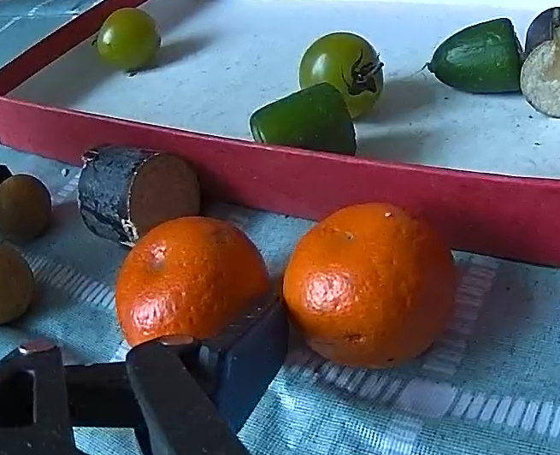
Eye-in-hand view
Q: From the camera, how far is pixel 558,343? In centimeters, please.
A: About 15.4 cm
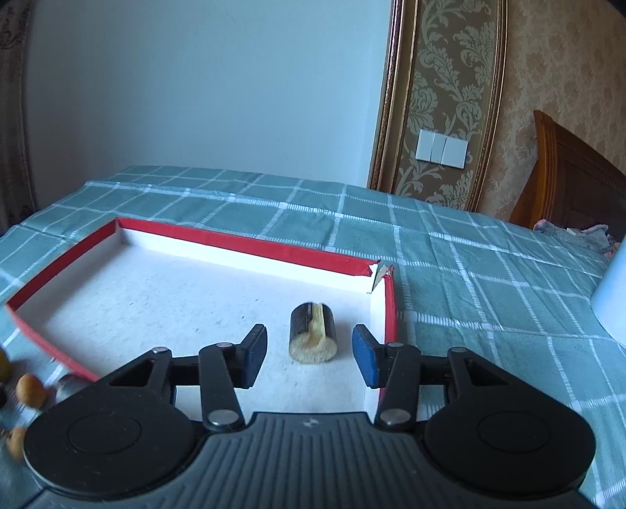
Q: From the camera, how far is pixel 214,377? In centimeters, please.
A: About 7.2 cm
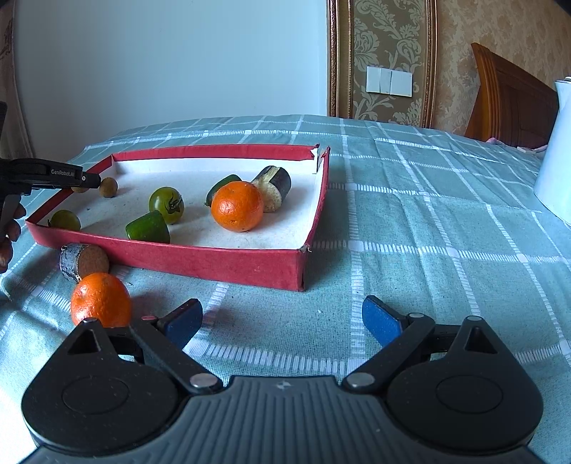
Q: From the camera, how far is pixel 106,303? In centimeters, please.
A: About 12.5 cm
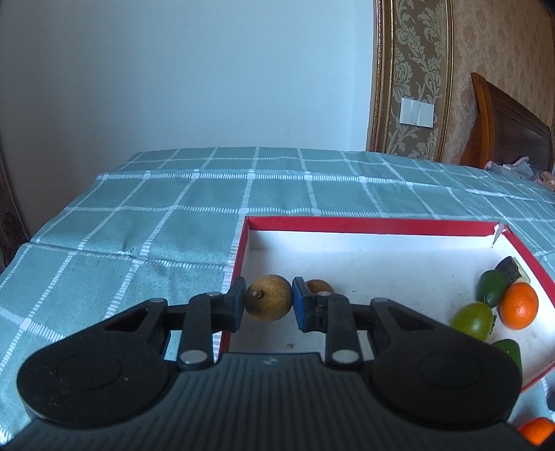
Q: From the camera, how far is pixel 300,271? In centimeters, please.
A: About 21.5 cm
